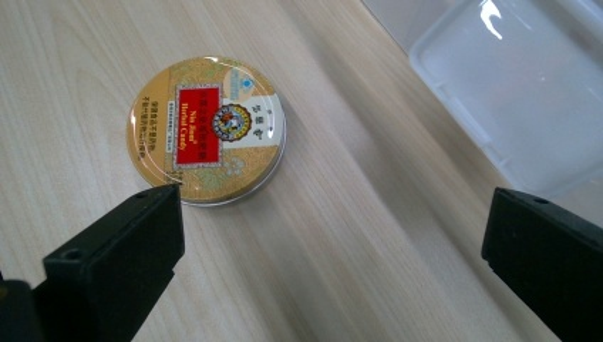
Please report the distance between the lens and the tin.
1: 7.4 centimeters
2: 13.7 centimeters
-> 2
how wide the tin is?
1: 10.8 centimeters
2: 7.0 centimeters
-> 2
